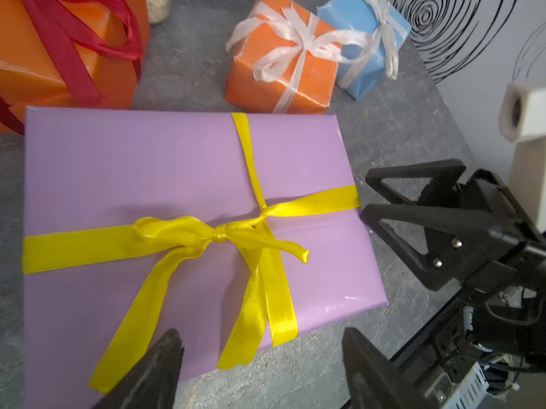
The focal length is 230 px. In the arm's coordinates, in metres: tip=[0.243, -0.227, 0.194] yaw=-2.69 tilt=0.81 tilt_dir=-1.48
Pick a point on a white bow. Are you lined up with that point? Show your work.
White bow: at (291, 29)
Spot straight below the gripper: (229, 315)
Error right in the picture ≈ 0.079 m
Error up in the picture ≈ 0.306 m
Picture right, in the arm's axes = (cos(yaw), sin(yaw)) = (cos(-2.69), sin(-2.69)) = (-0.900, -0.436)
Picture up, in the arm's axes = (-sin(yaw), cos(yaw)) = (0.436, -0.900)
Move = error right × picture right + error up × picture up = 0.079 × (-0.900, -0.436) + 0.306 × (0.436, -0.900) = (0.062, -0.310) m
Goal = tip + move = (0.243, -0.227) + (0.062, -0.310) = (0.305, -0.537) m
Length of the move = √(0.062² + (-0.310)²) = 0.316 m
Lined up (within 0.02 m)? 0.316 ≥ 0.02, so no
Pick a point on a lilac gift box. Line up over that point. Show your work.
Lilac gift box: at (118, 166)
Spot straight below the gripper: (229, 315)
Error right in the picture ≈ -0.076 m
Error up in the picture ≈ 0.087 m
Picture right, in the arm's axes = (cos(yaw), sin(yaw)) = (cos(-2.69), sin(-2.69)) = (-0.900, -0.436)
Picture up, in the arm's axes = (-sin(yaw), cos(yaw)) = (0.436, -0.900)
Move = error right × picture right + error up × picture up = -0.076 × (-0.900, -0.436) + 0.087 × (0.436, -0.900) = (0.106, -0.045) m
Goal = tip + move = (0.243, -0.227) + (0.106, -0.045) = (0.349, -0.272) m
Length of the move = √(0.106² + (-0.045)²) = 0.115 m
Lined up already (within 0.02 m)? 0.115 ≥ 0.02, so no
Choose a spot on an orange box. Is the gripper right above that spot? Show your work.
Orange box: at (6, 53)
Spot straight below the gripper: (229, 315)
Error right in the picture ≈ -0.159 m
Error up in the picture ≈ 0.166 m
Picture right, in the arm's axes = (cos(yaw), sin(yaw)) = (cos(-2.69), sin(-2.69)) = (-0.900, -0.436)
Picture up, in the arm's axes = (-sin(yaw), cos(yaw)) = (0.436, -0.900)
Move = error right × picture right + error up × picture up = -0.159 × (-0.900, -0.436) + 0.166 × (0.436, -0.900) = (0.215, -0.080) m
Goal = tip + move = (0.243, -0.227) + (0.215, -0.080) = (0.458, -0.307) m
Length of the move = √(0.215² + (-0.080)²) = 0.229 m
Lined up (within 0.02 m)? 0.229 ≥ 0.02, so no
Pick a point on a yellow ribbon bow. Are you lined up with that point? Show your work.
Yellow ribbon bow: at (59, 250)
Spot straight below the gripper: (229, 315)
Error right in the picture ≈ -0.097 m
Error up in the picture ≈ 0.036 m
Picture right, in the arm's axes = (cos(yaw), sin(yaw)) = (cos(-2.69), sin(-2.69)) = (-0.900, -0.436)
Picture up, in the arm's axes = (-sin(yaw), cos(yaw)) = (0.436, -0.900)
Move = error right × picture right + error up × picture up = -0.097 × (-0.900, -0.436) + 0.036 × (0.436, -0.900) = (0.103, 0.010) m
Goal = tip + move = (0.243, -0.227) + (0.103, 0.010) = (0.346, -0.217) m
Length of the move = √(0.103² + 0.010²) = 0.103 m
Lined up (within 0.02 m)? 0.103 ≥ 0.02, so no
